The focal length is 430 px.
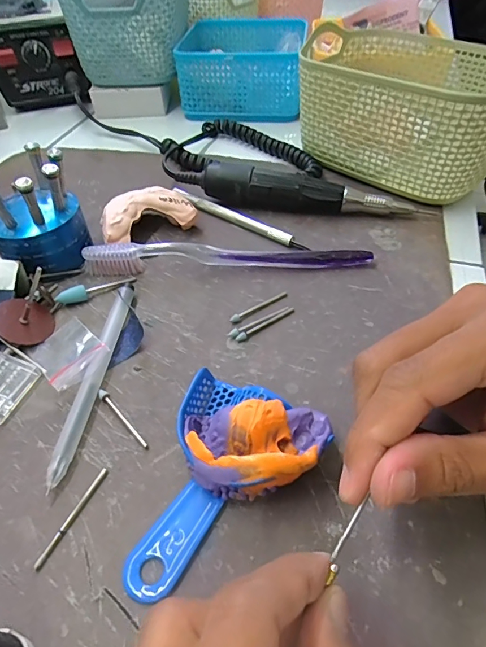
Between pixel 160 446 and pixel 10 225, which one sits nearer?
pixel 160 446

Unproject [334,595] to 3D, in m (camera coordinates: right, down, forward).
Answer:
(0.028, 0.083, 0.131)

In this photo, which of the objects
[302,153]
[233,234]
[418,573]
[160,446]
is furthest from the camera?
[302,153]

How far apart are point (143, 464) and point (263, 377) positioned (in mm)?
74

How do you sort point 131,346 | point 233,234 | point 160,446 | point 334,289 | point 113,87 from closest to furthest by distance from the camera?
1. point 160,446
2. point 131,346
3. point 334,289
4. point 233,234
5. point 113,87

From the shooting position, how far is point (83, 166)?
391 millimetres

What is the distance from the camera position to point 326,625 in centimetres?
12.3

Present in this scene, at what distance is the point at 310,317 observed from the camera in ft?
0.840

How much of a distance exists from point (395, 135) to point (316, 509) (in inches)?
10.22

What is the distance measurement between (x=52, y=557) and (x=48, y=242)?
18.0 cm

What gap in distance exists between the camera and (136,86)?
44.7 cm

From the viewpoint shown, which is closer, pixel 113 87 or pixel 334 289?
pixel 334 289

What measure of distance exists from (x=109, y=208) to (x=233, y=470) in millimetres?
210

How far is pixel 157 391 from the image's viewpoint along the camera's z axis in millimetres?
223

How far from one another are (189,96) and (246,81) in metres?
0.063

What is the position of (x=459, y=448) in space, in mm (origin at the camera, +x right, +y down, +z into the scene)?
(70, 40, 138)

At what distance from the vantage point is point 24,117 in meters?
0.491

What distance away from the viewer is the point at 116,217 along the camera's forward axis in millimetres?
293

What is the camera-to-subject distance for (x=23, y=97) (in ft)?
1.567

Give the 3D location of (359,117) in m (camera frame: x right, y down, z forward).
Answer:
(0.086, -0.152, 0.317)

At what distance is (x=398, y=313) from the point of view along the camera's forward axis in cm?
25.4

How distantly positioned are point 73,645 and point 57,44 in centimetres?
52.3

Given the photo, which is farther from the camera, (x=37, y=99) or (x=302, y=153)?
(x=37, y=99)
